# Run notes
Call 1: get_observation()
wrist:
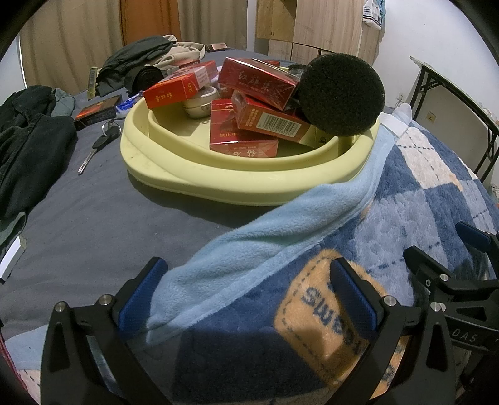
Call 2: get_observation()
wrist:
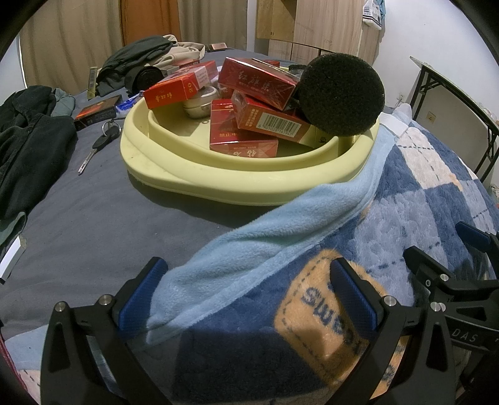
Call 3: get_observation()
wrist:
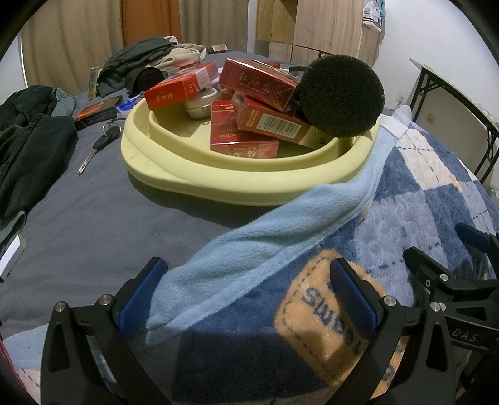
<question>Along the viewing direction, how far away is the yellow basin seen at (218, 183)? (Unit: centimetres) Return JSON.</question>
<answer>{"answer_cm": 9.7}</answer>
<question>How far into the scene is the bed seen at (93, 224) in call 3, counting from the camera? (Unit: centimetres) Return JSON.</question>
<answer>{"answer_cm": 11.3}</answer>
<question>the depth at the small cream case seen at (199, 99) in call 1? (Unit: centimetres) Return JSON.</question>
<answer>{"answer_cm": 17.4}</answer>
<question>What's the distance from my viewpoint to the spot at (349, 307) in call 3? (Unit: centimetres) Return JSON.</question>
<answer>{"answer_cm": 7.4}</answer>
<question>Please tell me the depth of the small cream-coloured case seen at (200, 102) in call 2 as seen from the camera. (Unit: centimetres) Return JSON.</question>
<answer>{"answer_cm": 17.7}</answer>
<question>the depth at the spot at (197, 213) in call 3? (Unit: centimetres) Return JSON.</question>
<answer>{"answer_cm": 12.2}</answer>
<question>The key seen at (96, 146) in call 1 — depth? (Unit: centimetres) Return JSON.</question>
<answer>{"answer_cm": 16.6}</answer>
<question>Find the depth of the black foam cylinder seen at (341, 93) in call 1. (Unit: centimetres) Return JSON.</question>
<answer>{"answer_cm": 9.6}</answer>
